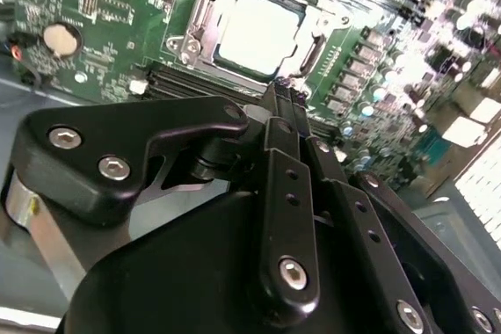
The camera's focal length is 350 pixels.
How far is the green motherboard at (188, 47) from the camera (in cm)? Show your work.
Physical size ≈ 28.5 cm
Edge pixels: (27, 47), (485, 47)
Size in pixels = 485 - 27 = 458 px
Depth = focal length * physical size / size in pixels = 350 * 28.5 / 458 = 21.8 cm
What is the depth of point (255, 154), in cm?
11.3
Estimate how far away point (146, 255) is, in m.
0.061
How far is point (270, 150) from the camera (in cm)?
10.0
